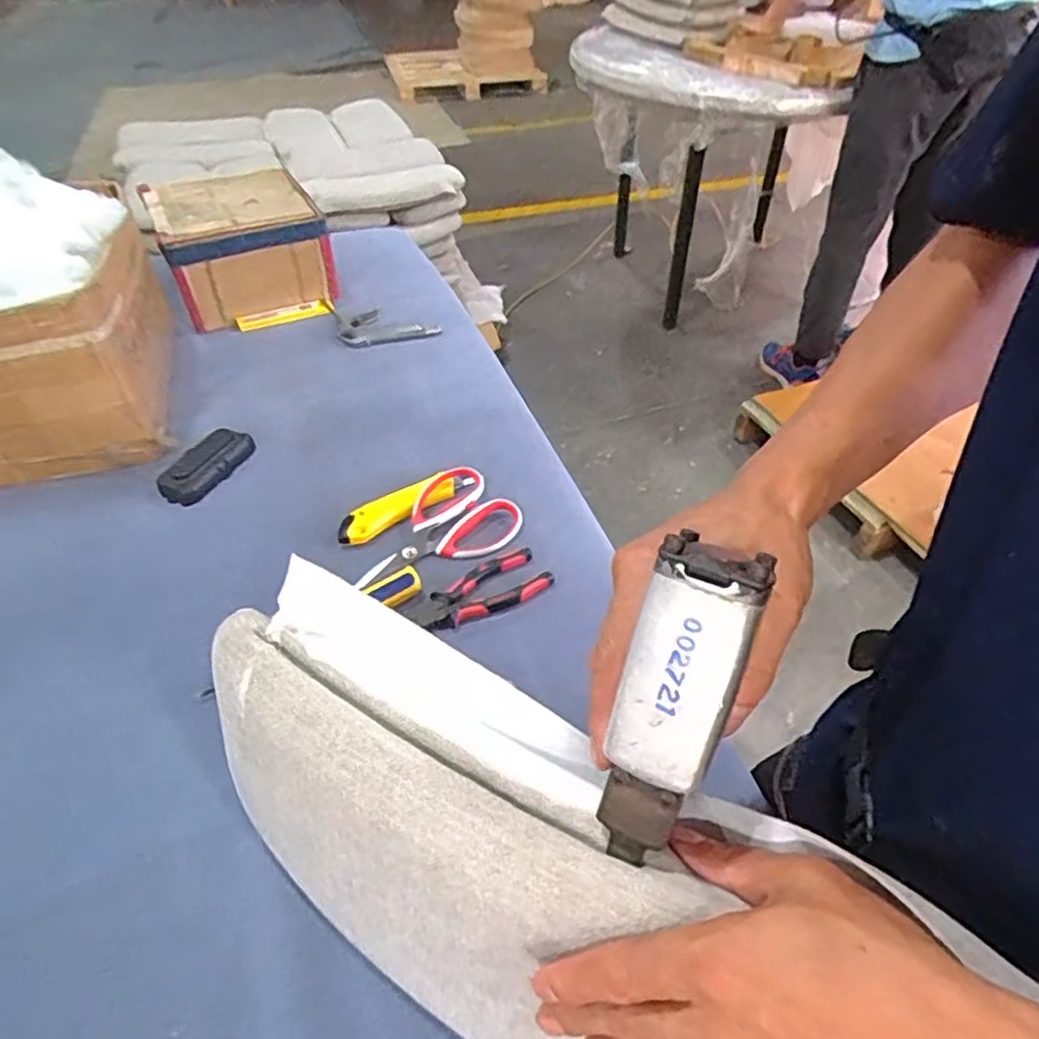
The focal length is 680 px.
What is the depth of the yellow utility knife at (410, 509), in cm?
69.8
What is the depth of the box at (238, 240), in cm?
99.1
